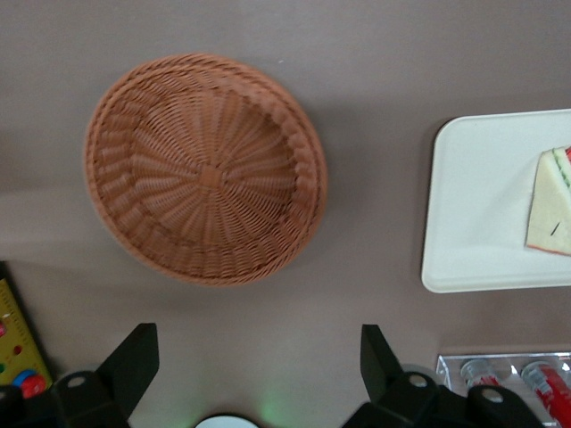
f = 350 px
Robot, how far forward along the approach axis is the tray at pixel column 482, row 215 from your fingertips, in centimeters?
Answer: 32.7
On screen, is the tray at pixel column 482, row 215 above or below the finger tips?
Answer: above
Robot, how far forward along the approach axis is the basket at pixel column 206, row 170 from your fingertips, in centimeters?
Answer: 30.3
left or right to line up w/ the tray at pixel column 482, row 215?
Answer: right
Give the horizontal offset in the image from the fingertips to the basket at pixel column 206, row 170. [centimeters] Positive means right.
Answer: -9.2
